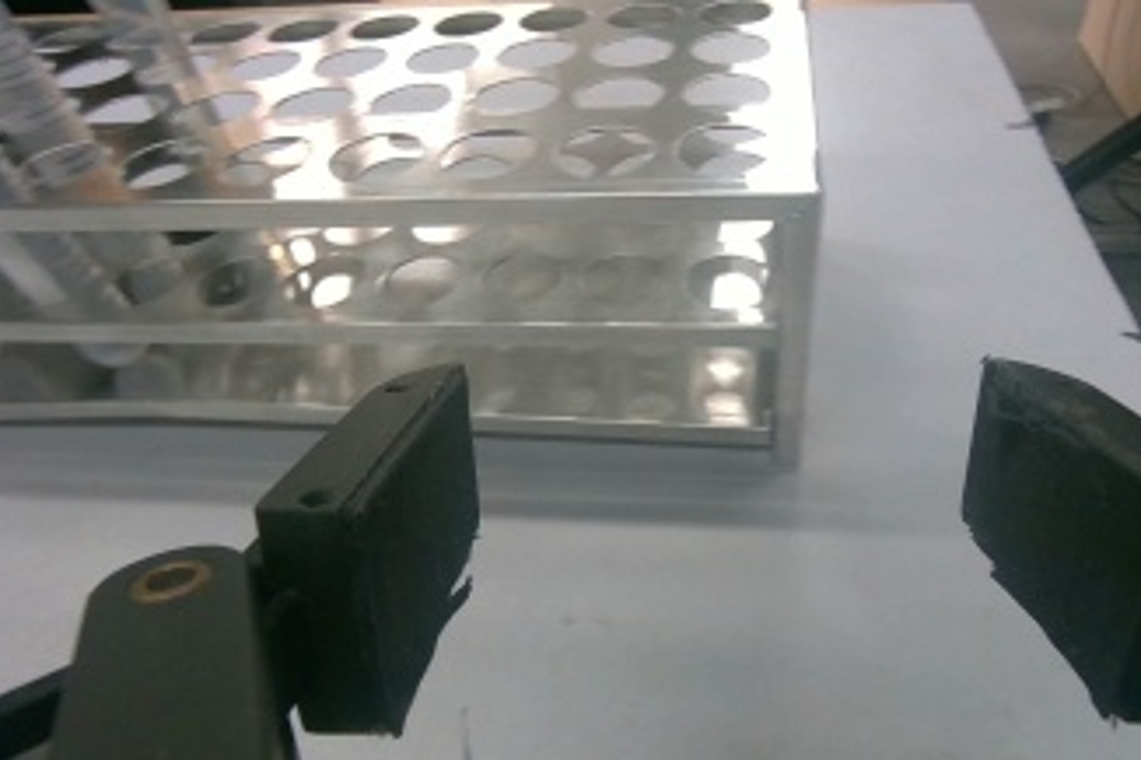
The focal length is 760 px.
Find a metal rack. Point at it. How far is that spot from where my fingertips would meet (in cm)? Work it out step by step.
Where the fingertips would meet: at (727, 464), depth ≈ 11.2 cm
Metal rack: at (495, 187), depth ≈ 14.0 cm
Ahead = object depth - fingertip depth = 14.0 - 11.2 = 2.8 cm
Right of the fingertips ≈ -4.1 cm
Down from the fingertips ≈ -4.9 cm
Total distance = sqrt(ahead^2 + right^2 + down^2) = sqrt(2.8^2 + (-4.1)^2 + (-4.9)^2) = 7.0 cm
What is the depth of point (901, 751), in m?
0.14
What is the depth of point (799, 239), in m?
0.14
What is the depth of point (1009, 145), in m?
0.28
